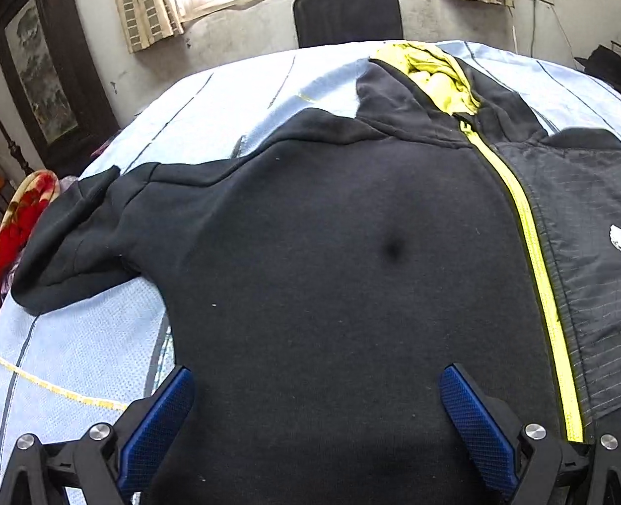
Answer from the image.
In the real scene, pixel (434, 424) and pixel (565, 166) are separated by 21.1 cm, point to point.
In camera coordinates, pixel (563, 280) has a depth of 11.2 cm.
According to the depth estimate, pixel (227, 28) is 101.6 cm from the camera.
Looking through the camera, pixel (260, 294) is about 13.8 cm away.
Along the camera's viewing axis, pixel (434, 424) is 8.9 cm out.
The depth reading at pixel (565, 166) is 16.5 cm.
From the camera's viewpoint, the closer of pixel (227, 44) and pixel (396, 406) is pixel (396, 406).
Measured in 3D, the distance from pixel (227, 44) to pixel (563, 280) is 141.4 cm.
